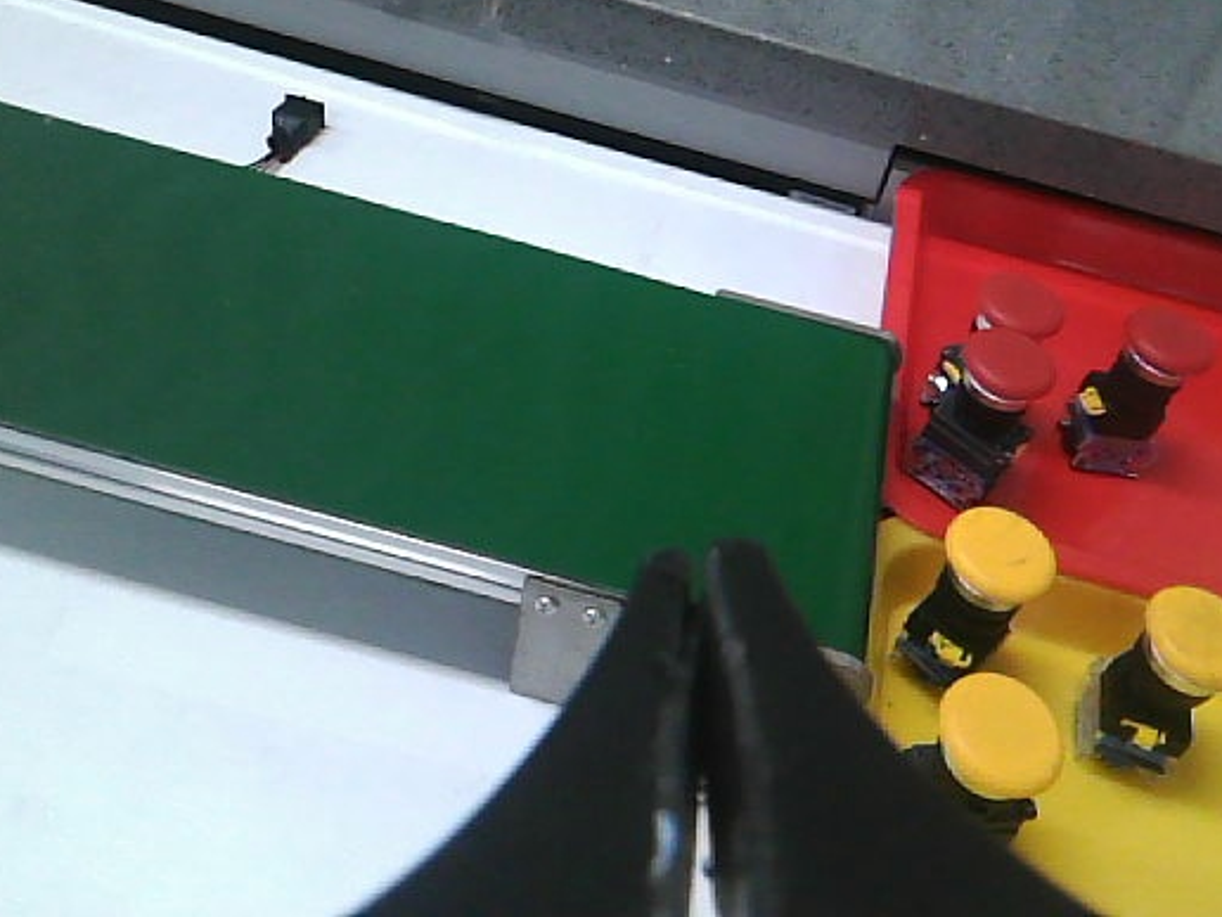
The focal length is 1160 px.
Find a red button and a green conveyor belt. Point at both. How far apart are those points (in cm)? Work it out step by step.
Red button: at (1163, 337), depth ≈ 49.2 cm
Green conveyor belt: at (247, 330), depth ≈ 41.6 cm
Gap in the image plane ≈ 35.6 cm
Depth gap = 49.2 − 41.6 = 7.6 cm
Total distance = √(gap in the image plane² + depth gap²) = √(35.6² + 7.6²) = 36.4 cm
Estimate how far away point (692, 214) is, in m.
0.625
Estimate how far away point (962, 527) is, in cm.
40.4
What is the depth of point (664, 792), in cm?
7.3
